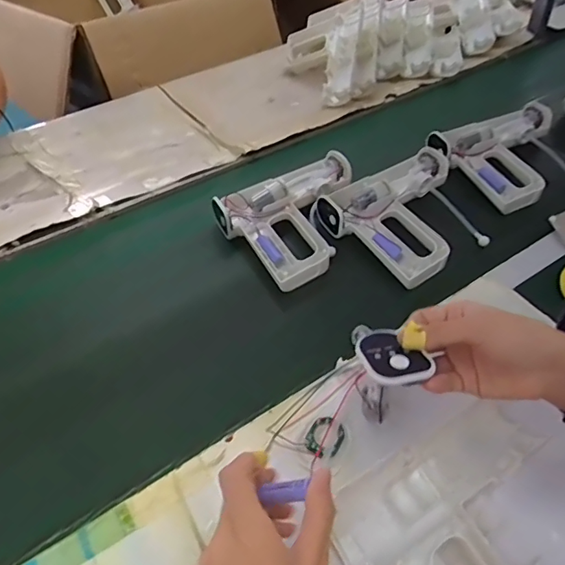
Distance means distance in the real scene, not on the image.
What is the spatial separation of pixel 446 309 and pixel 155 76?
49.77 inches

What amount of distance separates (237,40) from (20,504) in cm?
109.8

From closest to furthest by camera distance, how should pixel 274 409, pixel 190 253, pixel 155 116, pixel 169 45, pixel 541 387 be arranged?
pixel 541 387, pixel 274 409, pixel 190 253, pixel 155 116, pixel 169 45

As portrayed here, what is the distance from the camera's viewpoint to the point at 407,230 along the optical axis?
26.78 inches

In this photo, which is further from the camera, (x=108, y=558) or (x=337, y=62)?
(x=337, y=62)

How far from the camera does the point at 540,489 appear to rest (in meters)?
0.447

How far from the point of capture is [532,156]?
0.773 metres

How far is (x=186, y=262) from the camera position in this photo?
27.74 inches

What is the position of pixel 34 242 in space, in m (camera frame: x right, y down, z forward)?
(-0.352, -0.056, 0.705)

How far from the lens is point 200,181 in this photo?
815 millimetres

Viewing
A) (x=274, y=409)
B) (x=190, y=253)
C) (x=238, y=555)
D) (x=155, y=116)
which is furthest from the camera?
(x=155, y=116)

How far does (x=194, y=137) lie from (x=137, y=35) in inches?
21.83

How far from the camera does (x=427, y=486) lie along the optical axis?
43.4 cm

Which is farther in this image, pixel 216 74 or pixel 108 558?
pixel 216 74

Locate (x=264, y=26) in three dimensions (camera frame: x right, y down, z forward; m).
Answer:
(-0.044, -0.631, 1.227)

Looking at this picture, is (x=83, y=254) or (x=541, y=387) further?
(x=83, y=254)

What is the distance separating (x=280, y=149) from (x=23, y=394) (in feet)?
1.821

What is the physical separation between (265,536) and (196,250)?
46.7cm

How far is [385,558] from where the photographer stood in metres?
0.411

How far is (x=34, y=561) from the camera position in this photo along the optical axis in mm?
411

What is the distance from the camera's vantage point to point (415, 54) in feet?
3.685

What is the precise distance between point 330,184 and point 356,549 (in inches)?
19.34

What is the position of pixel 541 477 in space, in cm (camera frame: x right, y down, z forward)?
(23.7, 17.8, 45.3)
